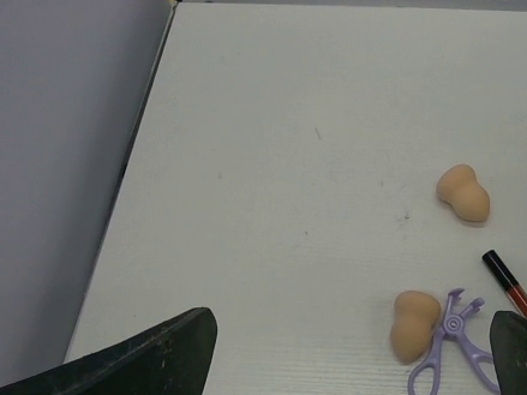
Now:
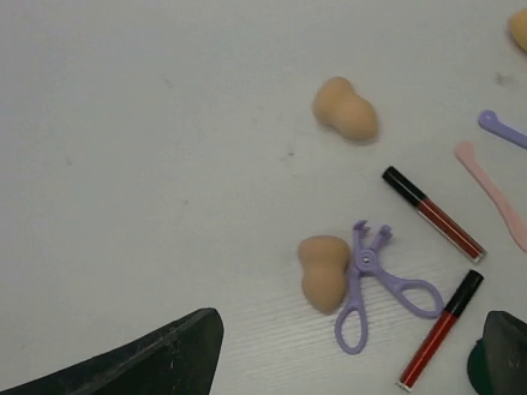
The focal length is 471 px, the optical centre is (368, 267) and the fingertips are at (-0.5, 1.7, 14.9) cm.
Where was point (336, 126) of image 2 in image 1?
[452, 204]
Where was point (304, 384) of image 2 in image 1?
out of view
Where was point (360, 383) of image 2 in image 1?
out of view
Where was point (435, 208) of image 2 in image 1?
[524, 296]
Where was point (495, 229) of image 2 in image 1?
out of view
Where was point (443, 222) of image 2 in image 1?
out of view
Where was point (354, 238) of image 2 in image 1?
[447, 302]
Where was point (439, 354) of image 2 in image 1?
out of view
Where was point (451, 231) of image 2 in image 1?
out of view
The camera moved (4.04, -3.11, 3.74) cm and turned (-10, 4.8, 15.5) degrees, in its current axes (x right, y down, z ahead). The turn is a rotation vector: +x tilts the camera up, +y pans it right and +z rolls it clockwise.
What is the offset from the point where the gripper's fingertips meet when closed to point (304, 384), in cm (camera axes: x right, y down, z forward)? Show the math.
In image 1: out of view, so can't triangulate
Depth ≈ 35.1 cm
Right of the camera = (x - centre x) × depth / focal length = (304 - 368) × 35.1 / 471 = -4.8 cm
Down from the camera = (y - centre y) × depth / focal length = (384 - 267) × 35.1 / 471 = 8.7 cm
From the fingertips = (right, down, depth) - fingertips = (-4.8, 8.7, 35.1) - (-0.5, 1.7, 14.9) = (-4.3, 7.0, 20.2) cm
If I closed now, would that point be between the fingertips? no
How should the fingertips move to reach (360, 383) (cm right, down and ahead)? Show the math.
In image 1: out of view, so can't triangulate
Depth ≈ 34.9 cm
Right of the camera = (x - centre x) × depth / focal length = (360 - 368) × 34.9 / 471 = -0.6 cm
Down from the camera = (y - centre y) × depth / focal length = (383 - 267) × 34.9 / 471 = 8.6 cm
From the fingertips = (right, down, depth) - fingertips = (-0.6, 8.6, 34.9) - (-0.5, 1.7, 14.9) = (-0.1, 6.9, 20.0) cm
If I closed now, would that point be between the fingertips? no
